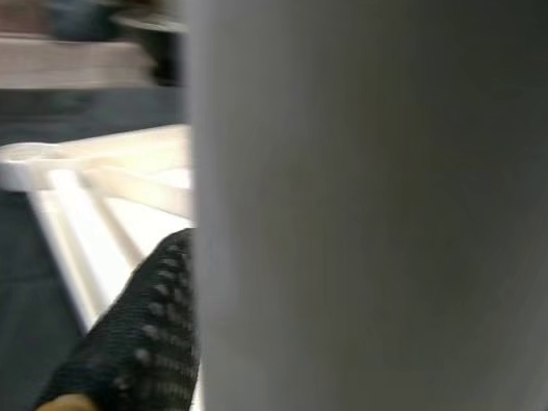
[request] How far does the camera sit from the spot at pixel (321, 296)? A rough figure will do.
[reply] Roughly 6 cm.
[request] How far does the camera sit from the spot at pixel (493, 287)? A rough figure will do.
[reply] Roughly 6 cm.
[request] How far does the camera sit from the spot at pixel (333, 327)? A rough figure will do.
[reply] Roughly 6 cm.
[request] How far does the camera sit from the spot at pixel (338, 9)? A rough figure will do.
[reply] Roughly 5 cm.
